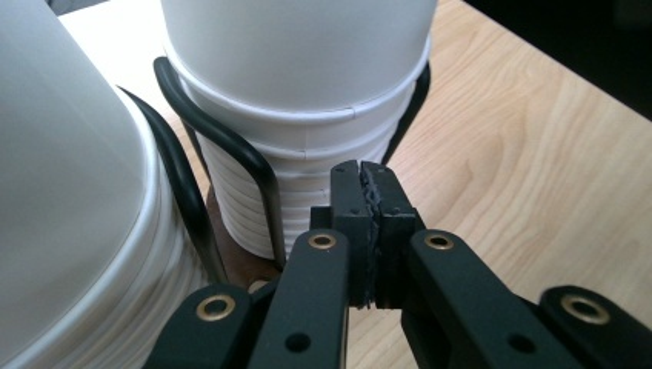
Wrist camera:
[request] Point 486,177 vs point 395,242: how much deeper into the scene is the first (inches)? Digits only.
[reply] 7.4
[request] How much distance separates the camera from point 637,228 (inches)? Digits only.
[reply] 10.3
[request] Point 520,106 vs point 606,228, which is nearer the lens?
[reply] point 606,228
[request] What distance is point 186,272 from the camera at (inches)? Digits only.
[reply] 4.4
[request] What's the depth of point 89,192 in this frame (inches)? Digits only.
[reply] 2.4
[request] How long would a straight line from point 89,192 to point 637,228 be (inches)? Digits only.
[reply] 14.0
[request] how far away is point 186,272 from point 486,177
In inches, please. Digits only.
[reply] 9.5
